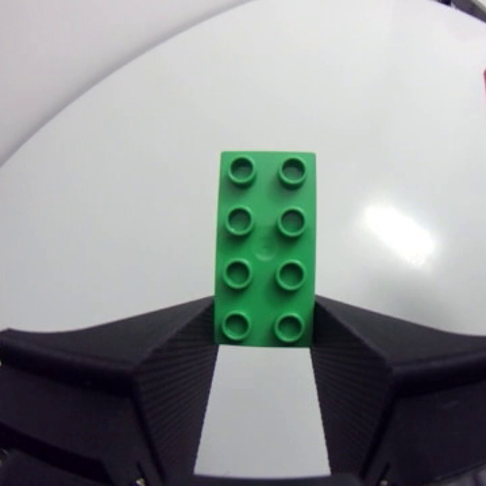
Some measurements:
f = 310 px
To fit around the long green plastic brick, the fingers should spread 3 centimetres.
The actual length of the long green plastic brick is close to 6 centimetres.
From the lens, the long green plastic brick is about 9 centimetres away.
